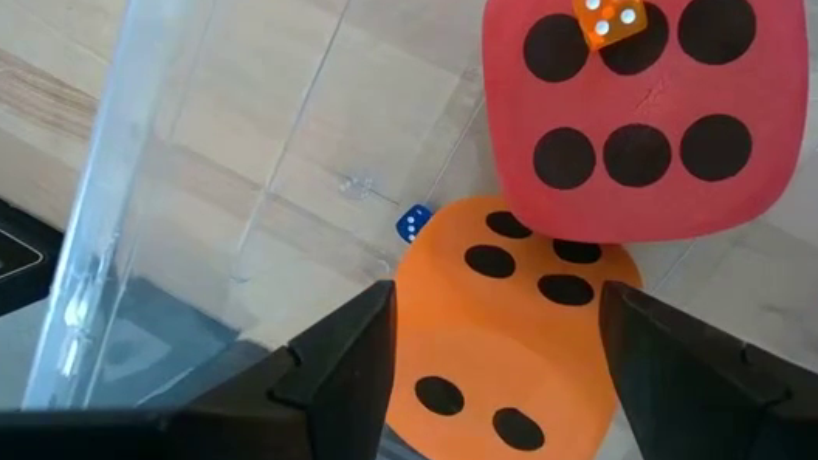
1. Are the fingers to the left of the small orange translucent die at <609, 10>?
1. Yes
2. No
1
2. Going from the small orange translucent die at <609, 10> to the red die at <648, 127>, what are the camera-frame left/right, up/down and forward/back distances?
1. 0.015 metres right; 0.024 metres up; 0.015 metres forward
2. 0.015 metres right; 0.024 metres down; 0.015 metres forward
2
